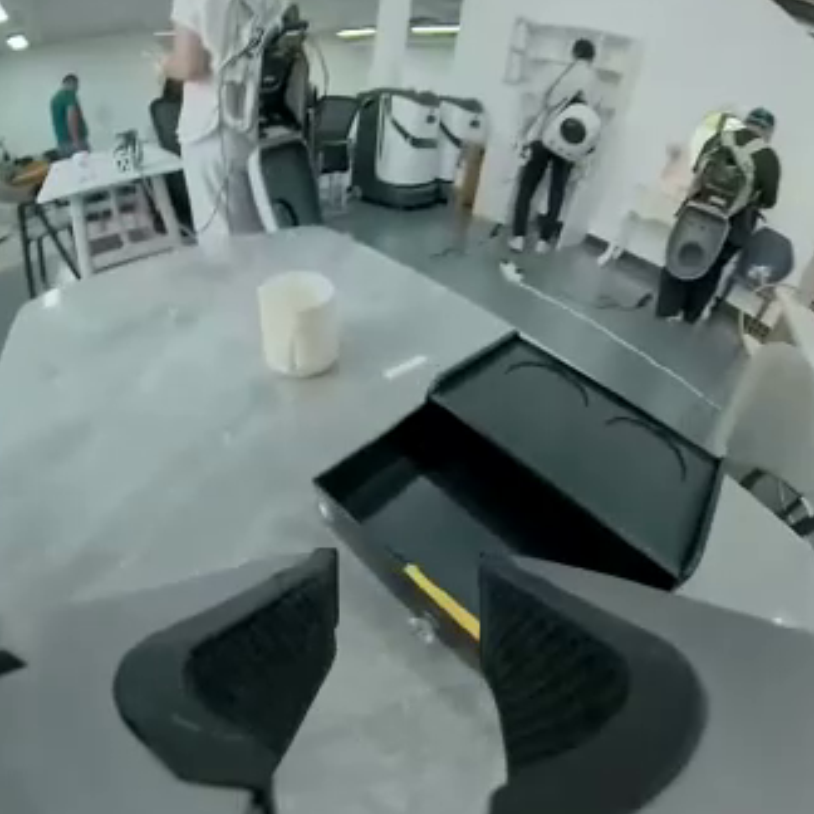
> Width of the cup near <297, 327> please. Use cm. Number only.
8.4
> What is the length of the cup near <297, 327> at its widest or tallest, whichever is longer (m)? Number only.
0.119
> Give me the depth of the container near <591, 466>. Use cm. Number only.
28.2
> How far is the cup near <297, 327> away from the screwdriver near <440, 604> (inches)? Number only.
11.3
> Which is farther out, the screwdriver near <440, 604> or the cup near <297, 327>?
cup
